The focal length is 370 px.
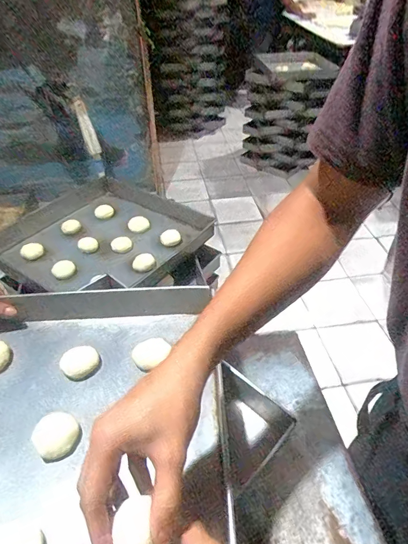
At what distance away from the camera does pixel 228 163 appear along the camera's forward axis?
8.830 ft

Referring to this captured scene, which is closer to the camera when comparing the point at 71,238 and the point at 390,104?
the point at 390,104

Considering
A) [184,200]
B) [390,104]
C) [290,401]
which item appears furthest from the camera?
[184,200]

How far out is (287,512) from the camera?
544 mm

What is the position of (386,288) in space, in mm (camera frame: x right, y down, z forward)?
(882, 79, 1813)

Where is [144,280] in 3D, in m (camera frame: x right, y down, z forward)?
(-0.143, 0.020, 0.901)

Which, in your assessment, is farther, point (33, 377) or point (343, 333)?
point (343, 333)

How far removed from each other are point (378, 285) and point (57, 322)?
1618mm

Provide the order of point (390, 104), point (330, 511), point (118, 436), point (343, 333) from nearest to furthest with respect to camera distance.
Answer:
point (390, 104)
point (118, 436)
point (330, 511)
point (343, 333)

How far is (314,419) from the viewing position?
639mm

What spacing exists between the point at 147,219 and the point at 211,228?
0.216 meters

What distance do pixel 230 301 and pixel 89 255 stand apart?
2.411ft

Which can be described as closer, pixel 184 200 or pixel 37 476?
pixel 37 476

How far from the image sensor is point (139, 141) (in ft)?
6.830

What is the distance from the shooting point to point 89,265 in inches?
38.53

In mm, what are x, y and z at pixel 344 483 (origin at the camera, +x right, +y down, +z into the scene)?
(213, 321, 568)

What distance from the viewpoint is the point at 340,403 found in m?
1.460

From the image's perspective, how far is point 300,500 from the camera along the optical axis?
55.5 centimetres

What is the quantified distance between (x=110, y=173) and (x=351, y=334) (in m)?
1.478

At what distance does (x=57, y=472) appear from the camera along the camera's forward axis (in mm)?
489

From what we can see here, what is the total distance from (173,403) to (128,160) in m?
2.029

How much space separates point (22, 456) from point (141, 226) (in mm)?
719

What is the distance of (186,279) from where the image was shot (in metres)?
1.013
